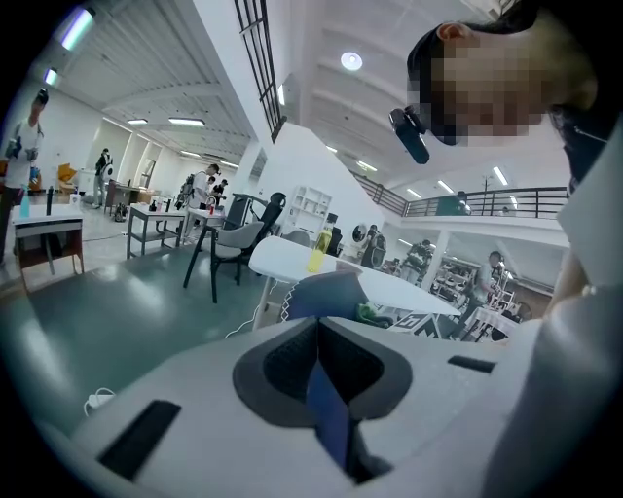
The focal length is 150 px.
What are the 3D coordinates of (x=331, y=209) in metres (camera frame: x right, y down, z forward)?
(0.475, -1.003, 3.907)

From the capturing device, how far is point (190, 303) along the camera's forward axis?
948 mm

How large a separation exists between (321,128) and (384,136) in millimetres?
2886

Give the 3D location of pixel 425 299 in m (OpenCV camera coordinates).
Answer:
(0.633, 0.300, 0.685)

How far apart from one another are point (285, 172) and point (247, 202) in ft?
5.417

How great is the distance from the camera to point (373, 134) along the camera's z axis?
5.068 m

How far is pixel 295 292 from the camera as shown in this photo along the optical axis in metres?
0.173

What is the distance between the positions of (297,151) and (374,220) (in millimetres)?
3021

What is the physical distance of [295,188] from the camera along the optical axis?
143.30 inches

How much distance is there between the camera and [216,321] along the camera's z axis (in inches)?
36.41

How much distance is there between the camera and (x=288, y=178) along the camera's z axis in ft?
11.783

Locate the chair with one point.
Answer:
[326,291]

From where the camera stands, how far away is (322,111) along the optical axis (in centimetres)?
475.3

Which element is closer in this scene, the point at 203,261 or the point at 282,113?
the point at 203,261

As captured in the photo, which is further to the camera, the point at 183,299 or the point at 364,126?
the point at 364,126

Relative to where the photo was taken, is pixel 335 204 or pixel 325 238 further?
pixel 335 204

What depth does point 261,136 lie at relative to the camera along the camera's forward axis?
2622mm

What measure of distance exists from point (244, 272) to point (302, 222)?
223.7 cm
